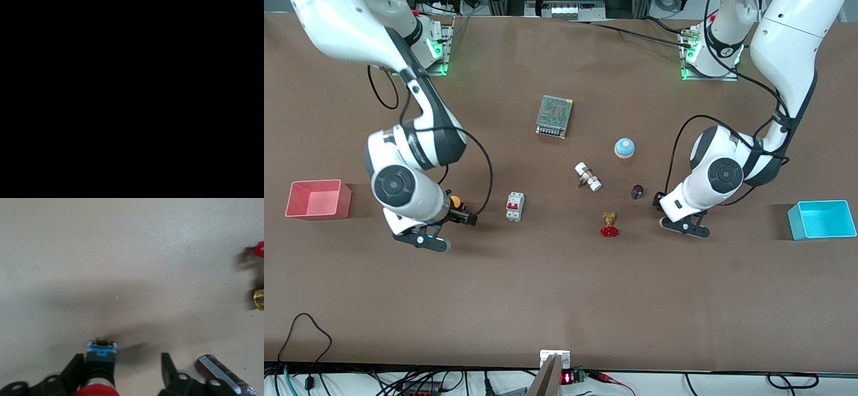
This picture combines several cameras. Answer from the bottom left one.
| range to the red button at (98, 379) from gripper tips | 0.040 m |
